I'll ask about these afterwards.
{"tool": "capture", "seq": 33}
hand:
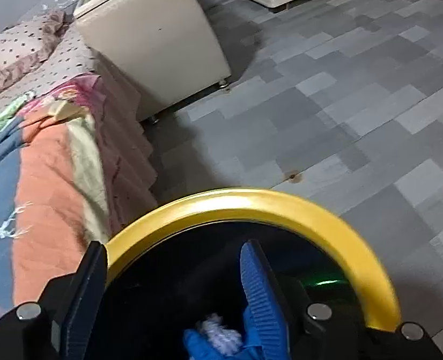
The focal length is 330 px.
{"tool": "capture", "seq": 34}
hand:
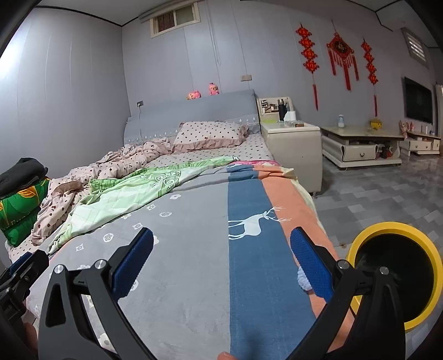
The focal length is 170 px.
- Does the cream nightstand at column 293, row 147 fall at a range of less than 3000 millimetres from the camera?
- yes
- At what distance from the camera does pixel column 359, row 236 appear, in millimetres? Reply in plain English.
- 254 millimetres or so.
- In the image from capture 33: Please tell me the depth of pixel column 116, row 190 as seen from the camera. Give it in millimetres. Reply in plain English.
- Estimated at 522 millimetres.
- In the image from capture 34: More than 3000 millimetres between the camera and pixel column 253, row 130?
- no
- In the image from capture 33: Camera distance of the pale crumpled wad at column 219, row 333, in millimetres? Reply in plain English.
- 355 millimetres.
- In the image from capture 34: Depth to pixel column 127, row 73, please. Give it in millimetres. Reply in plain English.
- Around 2174 millimetres.
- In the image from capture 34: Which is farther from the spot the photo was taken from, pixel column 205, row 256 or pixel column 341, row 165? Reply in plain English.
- Pixel column 341, row 165 sits farther back.
